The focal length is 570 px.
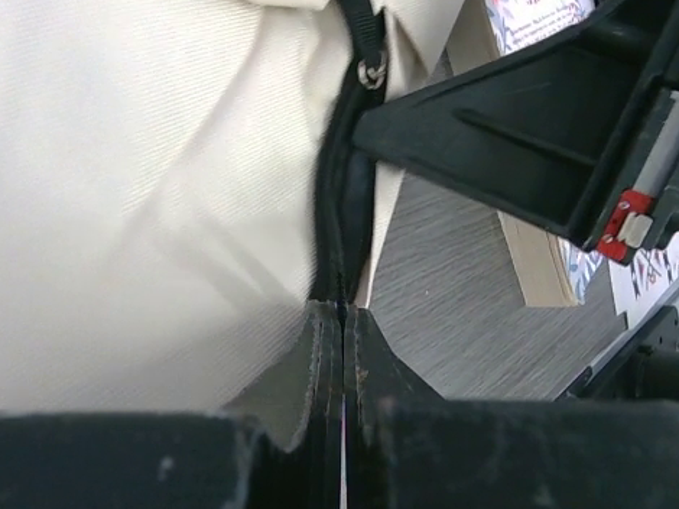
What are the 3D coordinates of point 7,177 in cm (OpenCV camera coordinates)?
(-8.2, -1.9, 14.1)

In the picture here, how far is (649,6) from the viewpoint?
0.159 metres

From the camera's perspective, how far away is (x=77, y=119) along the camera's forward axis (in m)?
0.150

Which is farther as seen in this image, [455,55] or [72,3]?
[455,55]

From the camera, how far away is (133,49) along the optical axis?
15.8cm

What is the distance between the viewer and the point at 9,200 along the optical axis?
14.2cm

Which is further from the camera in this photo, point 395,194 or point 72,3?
point 395,194

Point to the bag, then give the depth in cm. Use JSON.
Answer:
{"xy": [109, 117], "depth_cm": 15.5}

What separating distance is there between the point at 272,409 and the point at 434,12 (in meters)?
0.181

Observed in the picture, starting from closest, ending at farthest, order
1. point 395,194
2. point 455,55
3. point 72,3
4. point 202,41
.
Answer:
point 72,3 < point 202,41 < point 395,194 < point 455,55

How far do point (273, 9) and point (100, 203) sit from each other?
8.3 cm

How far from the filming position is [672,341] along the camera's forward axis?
0.473 meters

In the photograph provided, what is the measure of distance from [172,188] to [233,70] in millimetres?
42

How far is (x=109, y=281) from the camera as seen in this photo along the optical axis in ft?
0.519

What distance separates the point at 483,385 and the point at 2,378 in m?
0.230

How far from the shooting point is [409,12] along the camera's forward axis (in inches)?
7.96

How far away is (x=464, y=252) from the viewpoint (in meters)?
0.295

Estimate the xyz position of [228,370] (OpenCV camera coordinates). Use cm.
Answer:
(-3.5, 3.7, 18.4)
